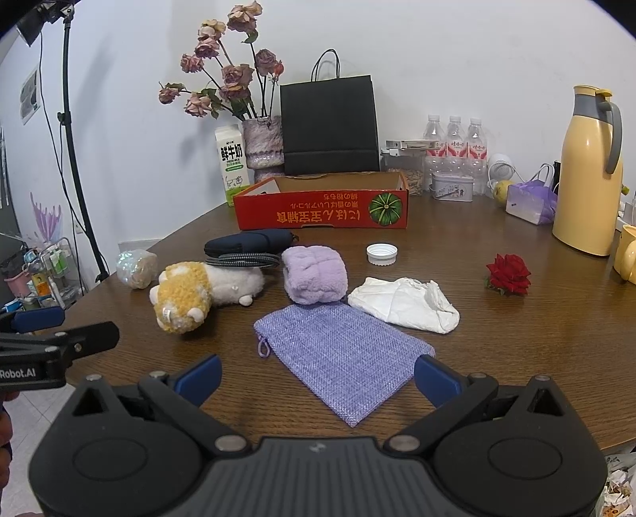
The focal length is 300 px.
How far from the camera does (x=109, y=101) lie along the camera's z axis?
2.784ft

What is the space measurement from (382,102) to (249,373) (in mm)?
792

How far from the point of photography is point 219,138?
0.700 metres

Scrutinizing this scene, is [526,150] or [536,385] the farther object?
[526,150]

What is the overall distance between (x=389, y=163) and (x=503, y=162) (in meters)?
0.323

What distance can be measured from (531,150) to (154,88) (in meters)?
1.309

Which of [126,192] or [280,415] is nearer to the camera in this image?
[280,415]

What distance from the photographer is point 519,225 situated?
49.9 centimetres

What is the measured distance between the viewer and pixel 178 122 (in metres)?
0.861

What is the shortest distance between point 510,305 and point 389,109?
2.223 feet

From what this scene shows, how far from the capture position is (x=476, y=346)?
0.765 ft

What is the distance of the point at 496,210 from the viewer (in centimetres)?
58.3

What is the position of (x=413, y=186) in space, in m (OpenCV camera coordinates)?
(0.245, -0.259, 0.706)

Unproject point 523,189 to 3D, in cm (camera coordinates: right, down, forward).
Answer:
(44.4, -21.2, 50.5)

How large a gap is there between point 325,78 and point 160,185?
74.5cm

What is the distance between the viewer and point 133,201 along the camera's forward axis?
3.520ft

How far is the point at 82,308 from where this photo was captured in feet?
1.167

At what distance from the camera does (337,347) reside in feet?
0.808

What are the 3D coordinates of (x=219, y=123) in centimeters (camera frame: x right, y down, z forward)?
(-33.4, -54.3, 84.0)

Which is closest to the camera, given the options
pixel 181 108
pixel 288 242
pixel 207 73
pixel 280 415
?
pixel 280 415

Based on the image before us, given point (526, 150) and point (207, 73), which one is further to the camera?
point (207, 73)

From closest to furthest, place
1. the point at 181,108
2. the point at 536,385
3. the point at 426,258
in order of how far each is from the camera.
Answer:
the point at 536,385 < the point at 426,258 < the point at 181,108

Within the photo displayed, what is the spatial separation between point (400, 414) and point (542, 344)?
16.2 cm
